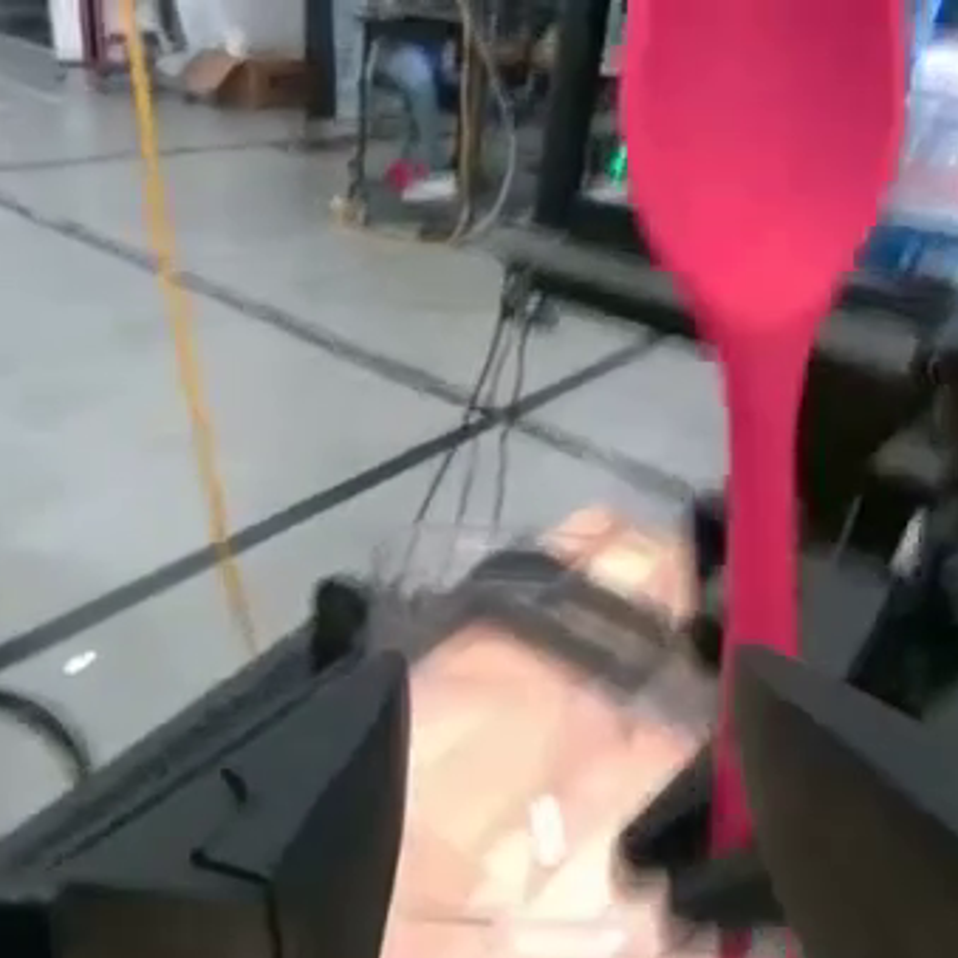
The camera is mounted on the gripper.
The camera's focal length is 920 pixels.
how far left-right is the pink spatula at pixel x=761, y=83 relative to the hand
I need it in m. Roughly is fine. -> 0.03 m right.
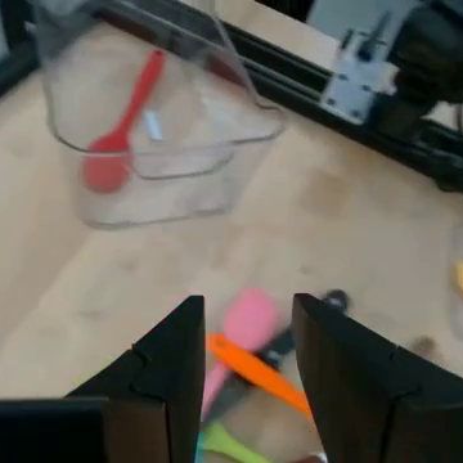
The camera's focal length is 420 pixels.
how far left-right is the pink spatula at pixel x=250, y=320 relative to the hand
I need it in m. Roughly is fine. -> 0.02 m right.
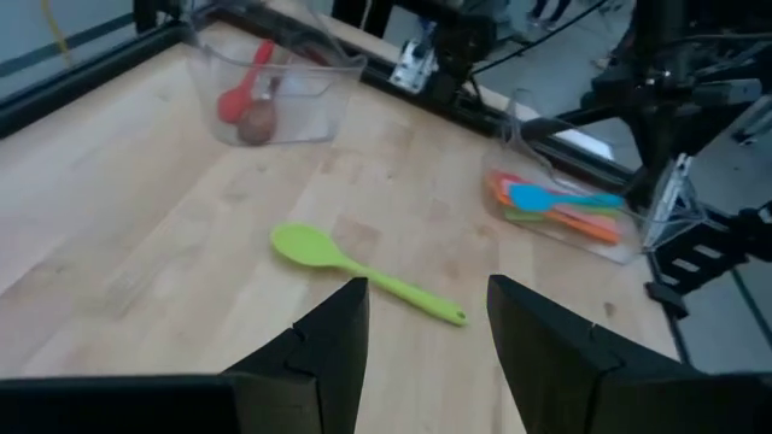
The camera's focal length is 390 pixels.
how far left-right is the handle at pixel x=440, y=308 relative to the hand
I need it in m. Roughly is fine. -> 0.04 m right.
